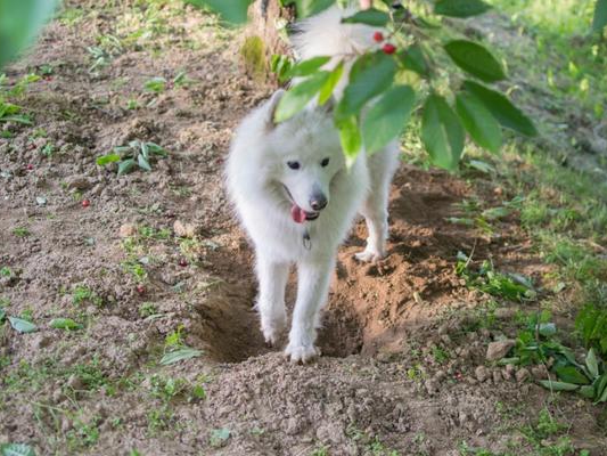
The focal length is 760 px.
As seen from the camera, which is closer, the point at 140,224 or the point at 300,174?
the point at 300,174

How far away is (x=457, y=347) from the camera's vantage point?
4.07 meters

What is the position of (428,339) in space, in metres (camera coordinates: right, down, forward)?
(0.68, 0.61, 4.13)

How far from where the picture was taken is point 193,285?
427cm

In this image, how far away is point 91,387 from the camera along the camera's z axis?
11.0 ft

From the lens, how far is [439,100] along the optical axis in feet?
5.93

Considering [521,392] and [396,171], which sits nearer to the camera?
[521,392]

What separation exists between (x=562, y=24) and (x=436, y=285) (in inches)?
232

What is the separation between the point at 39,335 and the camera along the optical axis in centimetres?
353

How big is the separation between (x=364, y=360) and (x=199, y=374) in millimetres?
925

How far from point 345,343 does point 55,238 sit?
180 centimetres

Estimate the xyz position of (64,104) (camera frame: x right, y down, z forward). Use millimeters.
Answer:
(-1690, -873, 5322)

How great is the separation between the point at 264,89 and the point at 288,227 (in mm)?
2311

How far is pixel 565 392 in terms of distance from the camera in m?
3.86

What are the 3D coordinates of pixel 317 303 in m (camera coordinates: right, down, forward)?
(0.07, 0.41, 4.10)

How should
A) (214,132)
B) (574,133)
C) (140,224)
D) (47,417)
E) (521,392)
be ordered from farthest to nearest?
(574,133) > (214,132) > (140,224) > (521,392) > (47,417)

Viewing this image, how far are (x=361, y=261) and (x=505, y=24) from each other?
4.99m

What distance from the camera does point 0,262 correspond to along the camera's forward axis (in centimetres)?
402

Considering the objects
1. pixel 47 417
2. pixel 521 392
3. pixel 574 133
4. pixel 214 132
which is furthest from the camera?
pixel 574 133

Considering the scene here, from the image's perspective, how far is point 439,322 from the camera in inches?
168

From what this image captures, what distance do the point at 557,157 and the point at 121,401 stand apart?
4876 mm

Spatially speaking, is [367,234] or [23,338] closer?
[23,338]

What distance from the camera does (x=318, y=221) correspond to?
398 centimetres
